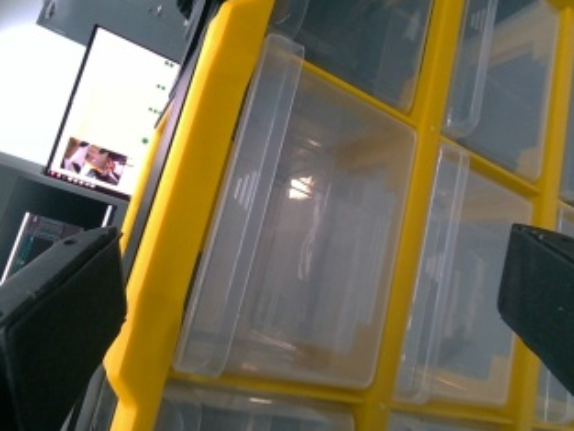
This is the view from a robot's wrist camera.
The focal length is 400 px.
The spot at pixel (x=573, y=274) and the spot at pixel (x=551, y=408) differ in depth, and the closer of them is the spot at pixel (x=573, y=274).
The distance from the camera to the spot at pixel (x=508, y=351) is 8 inches.
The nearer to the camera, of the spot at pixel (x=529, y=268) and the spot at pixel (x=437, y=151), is the spot at pixel (x=529, y=268).
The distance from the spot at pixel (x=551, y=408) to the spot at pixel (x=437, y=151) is 6 inches.
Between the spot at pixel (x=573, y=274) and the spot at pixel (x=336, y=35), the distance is 5 inches.
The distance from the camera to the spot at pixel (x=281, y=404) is 6 inches.
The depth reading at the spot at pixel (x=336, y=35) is 7 inches.
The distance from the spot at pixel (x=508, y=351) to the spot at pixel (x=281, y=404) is 5 inches.
